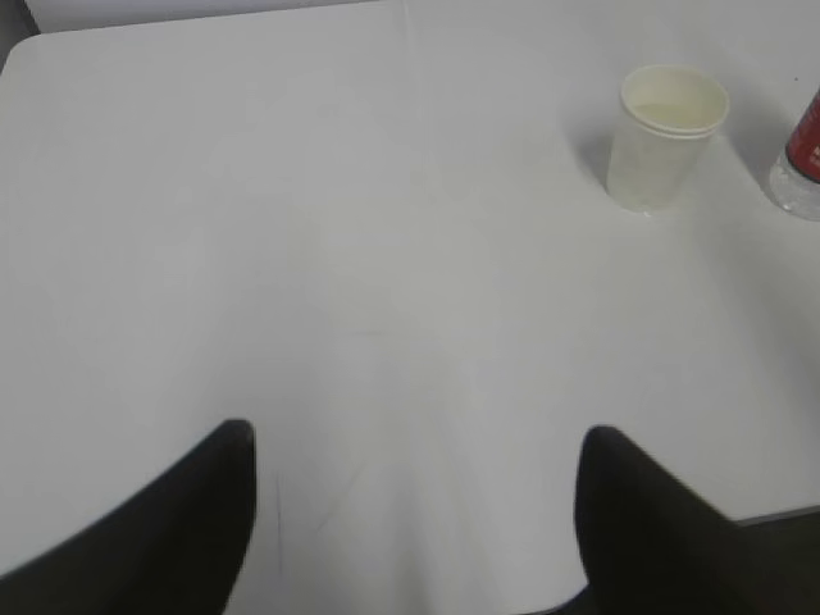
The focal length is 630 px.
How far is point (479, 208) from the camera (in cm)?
46.1
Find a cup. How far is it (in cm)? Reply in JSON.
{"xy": [666, 136], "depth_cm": 38.4}
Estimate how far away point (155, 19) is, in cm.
66.8
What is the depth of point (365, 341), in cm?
38.6
